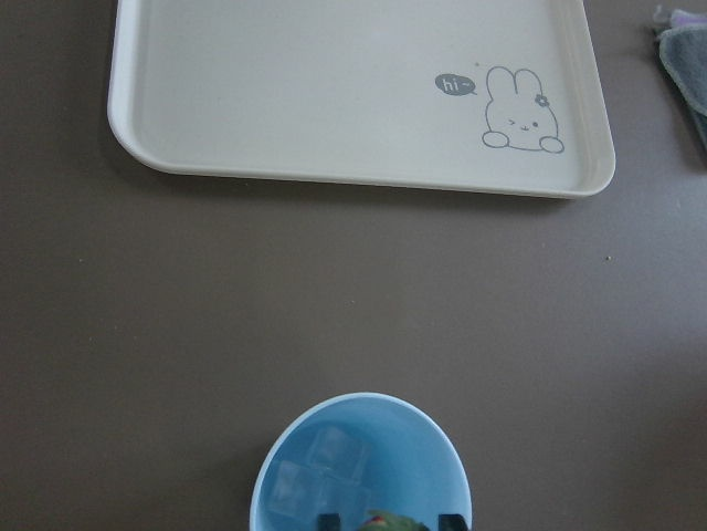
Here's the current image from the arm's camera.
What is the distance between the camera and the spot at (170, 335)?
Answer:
25.1 centimetres
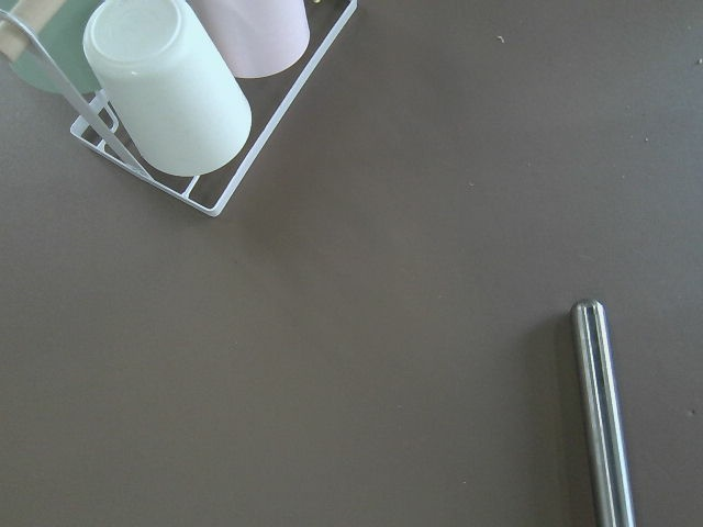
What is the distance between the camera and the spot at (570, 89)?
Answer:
43.8 centimetres
